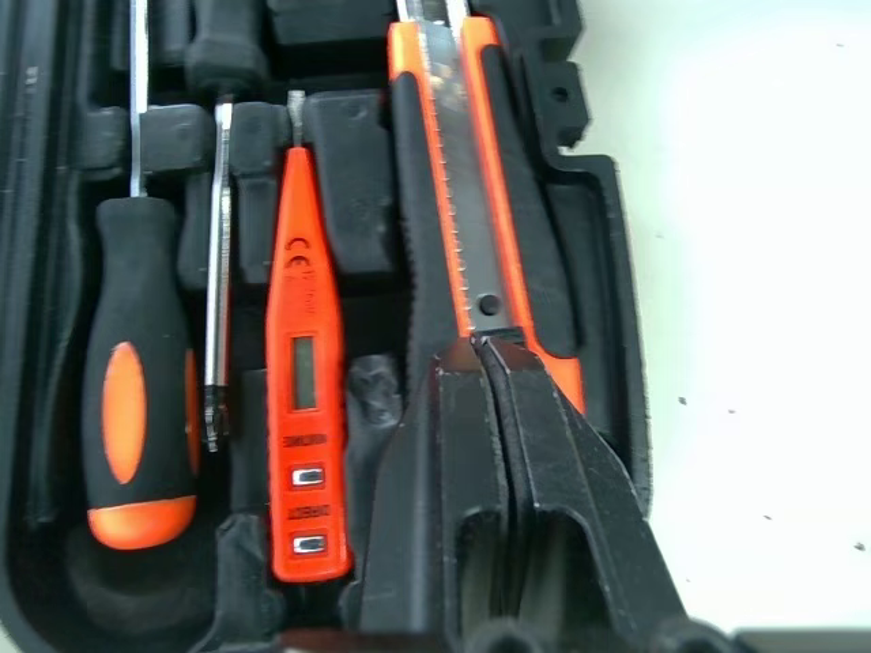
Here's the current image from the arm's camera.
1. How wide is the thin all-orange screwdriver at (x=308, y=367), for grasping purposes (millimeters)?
18
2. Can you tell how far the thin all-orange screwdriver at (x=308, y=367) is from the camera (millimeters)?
125
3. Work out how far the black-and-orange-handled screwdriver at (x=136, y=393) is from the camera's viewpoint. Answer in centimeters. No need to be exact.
12
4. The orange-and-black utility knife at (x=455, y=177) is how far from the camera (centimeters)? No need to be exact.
13
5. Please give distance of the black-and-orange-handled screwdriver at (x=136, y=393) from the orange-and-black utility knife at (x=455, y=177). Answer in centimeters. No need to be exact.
9
